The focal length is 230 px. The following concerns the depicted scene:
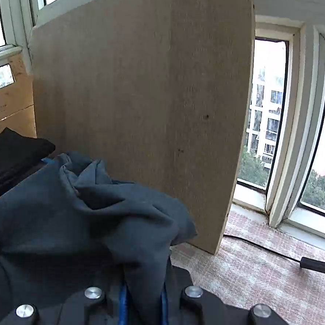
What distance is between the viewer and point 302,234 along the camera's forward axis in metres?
0.341

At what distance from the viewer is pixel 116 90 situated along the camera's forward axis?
1.141ft

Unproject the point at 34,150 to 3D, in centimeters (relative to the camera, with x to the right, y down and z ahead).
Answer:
(-22.6, -2.7, 35.5)

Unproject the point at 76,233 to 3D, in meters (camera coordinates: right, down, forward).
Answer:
(-0.055, 0.045, 0.132)

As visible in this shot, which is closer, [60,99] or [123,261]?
[123,261]

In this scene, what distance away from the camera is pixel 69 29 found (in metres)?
0.367

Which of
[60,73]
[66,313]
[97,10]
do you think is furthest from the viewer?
[60,73]

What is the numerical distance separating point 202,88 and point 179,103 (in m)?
0.040

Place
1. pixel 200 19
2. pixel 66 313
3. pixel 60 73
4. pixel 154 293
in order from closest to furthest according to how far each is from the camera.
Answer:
pixel 66 313, pixel 154 293, pixel 200 19, pixel 60 73

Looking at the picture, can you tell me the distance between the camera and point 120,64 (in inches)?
12.88

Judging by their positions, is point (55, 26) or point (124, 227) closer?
point (124, 227)

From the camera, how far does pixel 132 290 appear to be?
8.3cm

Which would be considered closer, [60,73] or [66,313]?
[66,313]

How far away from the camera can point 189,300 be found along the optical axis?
0.233ft

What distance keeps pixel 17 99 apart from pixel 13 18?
10.80 inches

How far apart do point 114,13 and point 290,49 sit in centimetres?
26.3

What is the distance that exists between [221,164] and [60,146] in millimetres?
381

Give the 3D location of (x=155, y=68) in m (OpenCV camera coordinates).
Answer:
(-0.008, -0.131, 0.295)

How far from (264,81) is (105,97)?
0.264 metres

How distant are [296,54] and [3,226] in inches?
14.82

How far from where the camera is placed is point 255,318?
0.059m

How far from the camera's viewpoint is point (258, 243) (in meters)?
0.341

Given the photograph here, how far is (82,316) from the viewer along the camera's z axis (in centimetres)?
5.8
